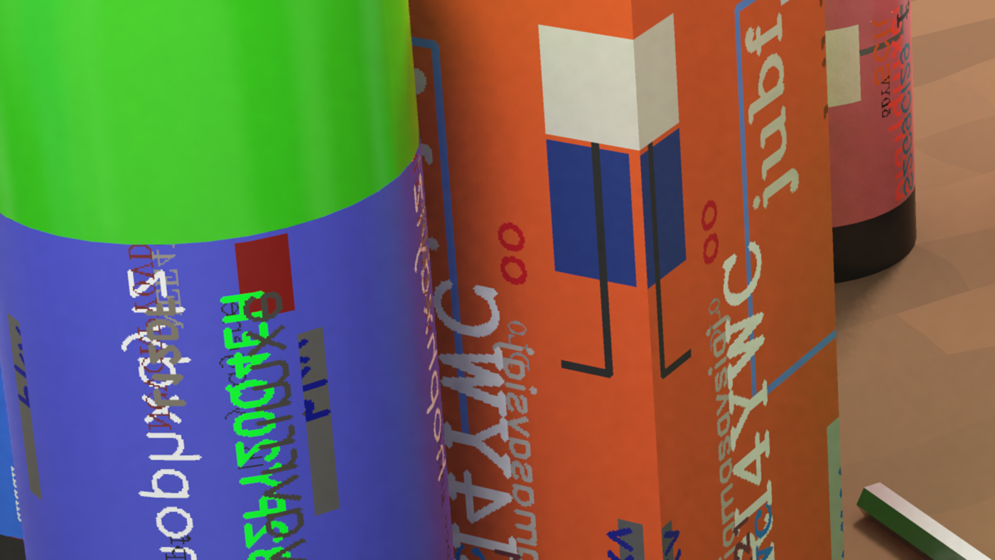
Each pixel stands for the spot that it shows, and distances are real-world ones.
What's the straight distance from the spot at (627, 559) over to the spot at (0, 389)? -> The spot at (627, 559) and the spot at (0, 389) sit about 0.135 metres from each other.
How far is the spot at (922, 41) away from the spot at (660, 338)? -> As the crow flies, the spot at (922, 41) to the spot at (660, 338) is 0.423 metres.
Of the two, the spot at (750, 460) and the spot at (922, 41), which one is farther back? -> Of the spot at (750, 460) and the spot at (922, 41), the one with the larger depth is the spot at (922, 41).
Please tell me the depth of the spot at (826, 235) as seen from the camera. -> From the viewpoint of this photo, the spot at (826, 235) is 0.767 metres away.
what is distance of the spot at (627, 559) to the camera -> The spot at (627, 559) is at a depth of 0.737 metres.
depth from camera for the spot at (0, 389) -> The spot at (0, 389) has a depth from the camera of 0.790 metres.
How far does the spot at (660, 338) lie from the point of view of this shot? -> The camera is separated from the spot at (660, 338) by 0.717 metres.
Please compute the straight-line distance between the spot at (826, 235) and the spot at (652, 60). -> As the crow flies, the spot at (826, 235) to the spot at (652, 60) is 0.083 metres.
